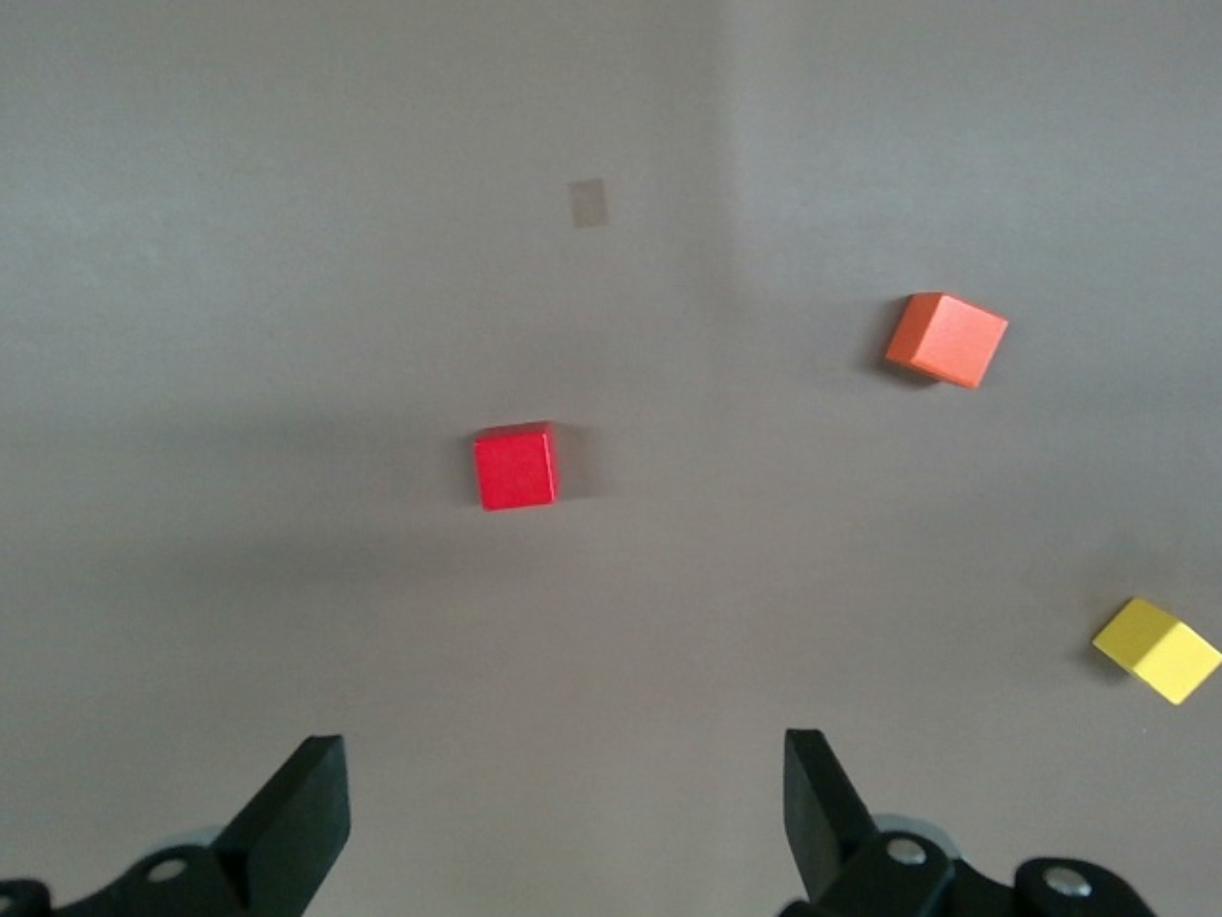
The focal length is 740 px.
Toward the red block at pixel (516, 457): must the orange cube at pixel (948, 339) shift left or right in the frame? Left
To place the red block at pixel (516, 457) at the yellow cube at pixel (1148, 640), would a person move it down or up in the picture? Down
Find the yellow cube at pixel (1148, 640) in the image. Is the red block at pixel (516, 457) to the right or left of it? Left
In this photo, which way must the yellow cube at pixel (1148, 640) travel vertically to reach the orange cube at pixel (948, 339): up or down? Up
